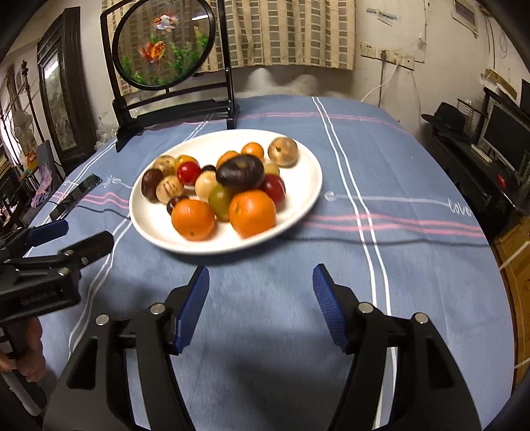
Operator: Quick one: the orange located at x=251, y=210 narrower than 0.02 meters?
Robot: No.
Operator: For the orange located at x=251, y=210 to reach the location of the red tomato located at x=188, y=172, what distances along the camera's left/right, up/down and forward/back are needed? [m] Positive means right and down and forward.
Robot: (-0.080, -0.048, +0.057)
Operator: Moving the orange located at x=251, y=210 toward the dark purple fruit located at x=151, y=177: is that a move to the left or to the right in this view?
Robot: left
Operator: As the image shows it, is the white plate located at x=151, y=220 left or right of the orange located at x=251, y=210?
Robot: left
